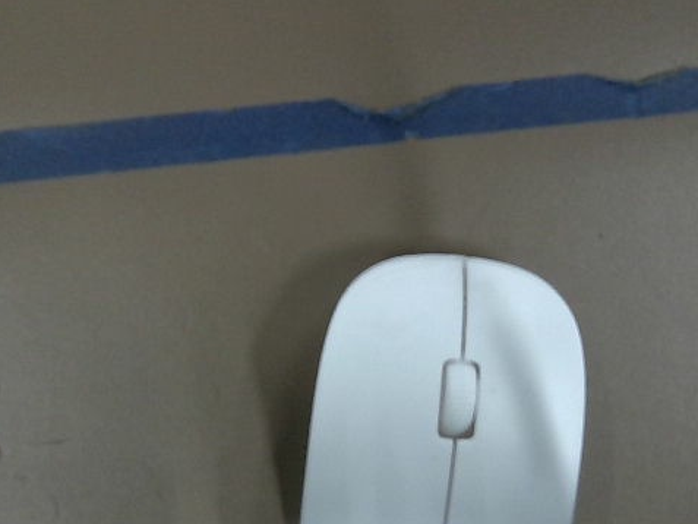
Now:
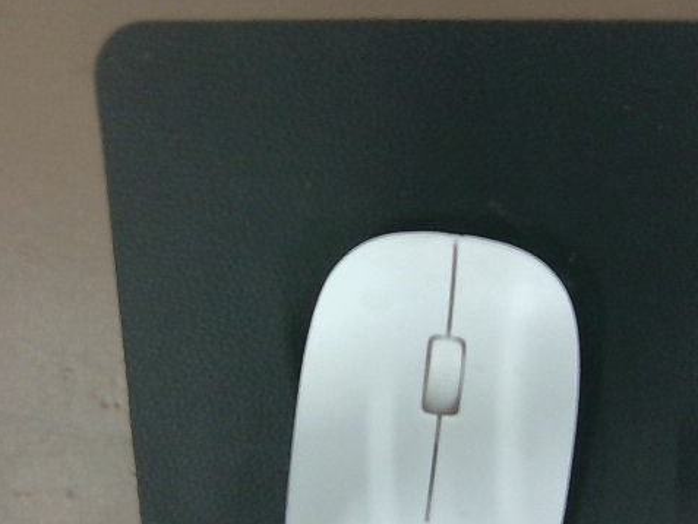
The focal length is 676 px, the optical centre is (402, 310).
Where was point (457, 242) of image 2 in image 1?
moved
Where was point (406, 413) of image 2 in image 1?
moved
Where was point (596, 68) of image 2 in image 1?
out of view
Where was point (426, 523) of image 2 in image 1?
moved
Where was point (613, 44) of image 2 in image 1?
out of view
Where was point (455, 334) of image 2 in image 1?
moved
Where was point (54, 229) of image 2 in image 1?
out of view
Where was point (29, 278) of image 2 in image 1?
out of view
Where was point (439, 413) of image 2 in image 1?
moved
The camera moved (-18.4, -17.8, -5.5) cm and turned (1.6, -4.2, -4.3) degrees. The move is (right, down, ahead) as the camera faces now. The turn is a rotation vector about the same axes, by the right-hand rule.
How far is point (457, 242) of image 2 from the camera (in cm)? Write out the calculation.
Match in image 1: it moved, so can't triangulate
Depth by eye ≈ 14.1 cm
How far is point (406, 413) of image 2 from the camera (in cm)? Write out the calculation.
Match in image 1: it moved, so can't triangulate
Depth by eye ≈ 13.8 cm
